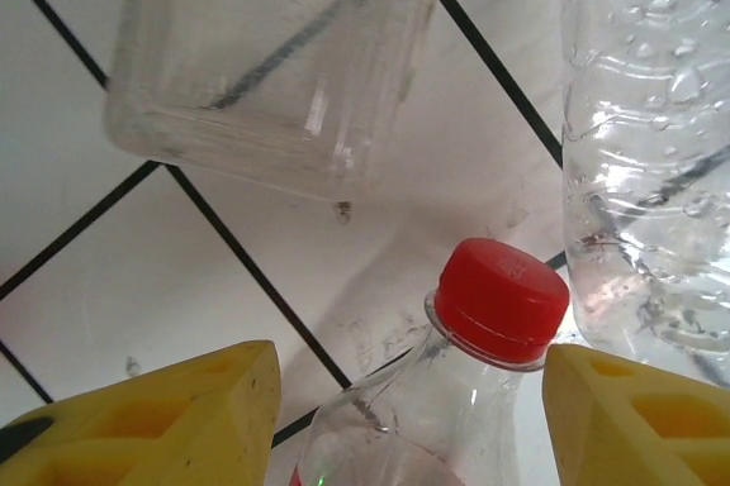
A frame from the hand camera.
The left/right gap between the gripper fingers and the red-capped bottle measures 2 cm to the right.
